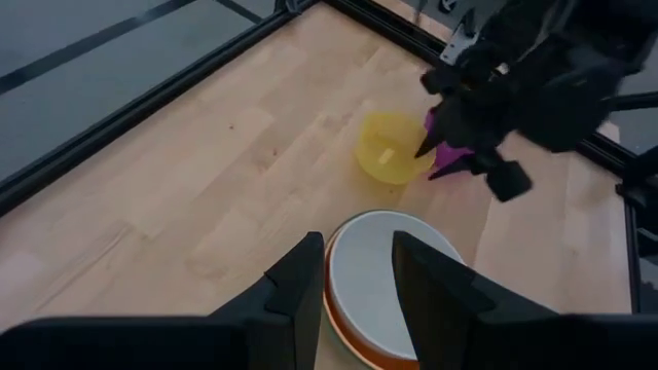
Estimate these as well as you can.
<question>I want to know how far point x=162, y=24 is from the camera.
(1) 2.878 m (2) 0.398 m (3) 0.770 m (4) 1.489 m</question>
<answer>4</answer>
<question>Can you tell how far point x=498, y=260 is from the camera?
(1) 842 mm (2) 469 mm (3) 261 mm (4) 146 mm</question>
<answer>2</answer>
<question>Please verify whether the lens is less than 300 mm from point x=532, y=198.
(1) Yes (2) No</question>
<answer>2</answer>
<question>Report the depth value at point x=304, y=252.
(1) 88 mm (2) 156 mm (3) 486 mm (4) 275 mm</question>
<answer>1</answer>
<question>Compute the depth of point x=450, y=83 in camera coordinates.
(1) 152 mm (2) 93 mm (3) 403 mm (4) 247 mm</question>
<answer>3</answer>
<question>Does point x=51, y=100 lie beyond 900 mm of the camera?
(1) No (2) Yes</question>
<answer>2</answer>
